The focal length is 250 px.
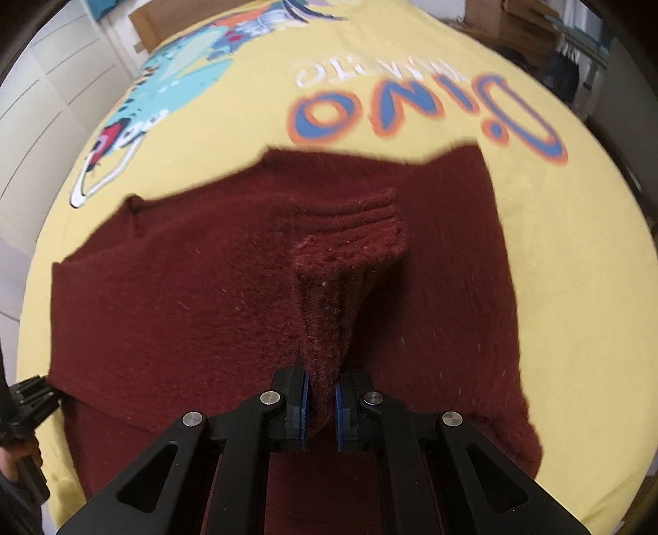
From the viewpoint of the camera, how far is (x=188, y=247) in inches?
6.85

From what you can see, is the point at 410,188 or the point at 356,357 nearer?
the point at 356,357

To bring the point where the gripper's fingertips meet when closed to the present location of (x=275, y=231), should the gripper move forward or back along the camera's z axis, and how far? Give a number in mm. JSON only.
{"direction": "forward", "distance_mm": 32}

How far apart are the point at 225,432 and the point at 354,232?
0.408ft

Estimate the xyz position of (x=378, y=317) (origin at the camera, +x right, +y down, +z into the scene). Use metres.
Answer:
(0.029, 0.019, 0.132)

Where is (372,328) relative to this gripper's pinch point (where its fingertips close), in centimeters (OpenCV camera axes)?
(2.4, -1.2, 0.2)

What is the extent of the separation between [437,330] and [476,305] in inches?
1.11

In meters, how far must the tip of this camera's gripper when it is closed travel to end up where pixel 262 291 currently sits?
0.053

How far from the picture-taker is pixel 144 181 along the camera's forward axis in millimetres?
248

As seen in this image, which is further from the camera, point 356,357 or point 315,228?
point 315,228

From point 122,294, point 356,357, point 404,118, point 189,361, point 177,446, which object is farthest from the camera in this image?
point 404,118

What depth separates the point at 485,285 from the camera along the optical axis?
127 millimetres

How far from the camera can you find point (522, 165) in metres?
0.168

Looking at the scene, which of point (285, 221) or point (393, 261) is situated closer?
point (393, 261)

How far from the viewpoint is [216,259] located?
0.164m

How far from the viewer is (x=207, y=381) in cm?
14.3

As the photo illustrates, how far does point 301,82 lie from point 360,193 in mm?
245

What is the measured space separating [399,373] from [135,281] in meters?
0.217

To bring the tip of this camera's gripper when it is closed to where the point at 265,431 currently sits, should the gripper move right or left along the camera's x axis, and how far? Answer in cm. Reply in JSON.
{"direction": "left", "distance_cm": 1.9}

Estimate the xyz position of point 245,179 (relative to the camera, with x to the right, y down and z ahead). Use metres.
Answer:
(-0.067, -0.086, 0.196)

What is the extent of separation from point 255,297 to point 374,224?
0.086 meters

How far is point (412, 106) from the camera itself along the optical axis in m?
0.211

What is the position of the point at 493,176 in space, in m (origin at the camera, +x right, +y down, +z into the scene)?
(0.144, -0.090, 0.169)

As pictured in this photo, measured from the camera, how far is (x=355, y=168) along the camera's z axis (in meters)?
0.174

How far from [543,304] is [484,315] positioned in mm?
67

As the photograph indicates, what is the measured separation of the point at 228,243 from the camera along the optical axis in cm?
16.6

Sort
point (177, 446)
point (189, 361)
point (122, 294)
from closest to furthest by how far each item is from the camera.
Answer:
point (177, 446) → point (189, 361) → point (122, 294)
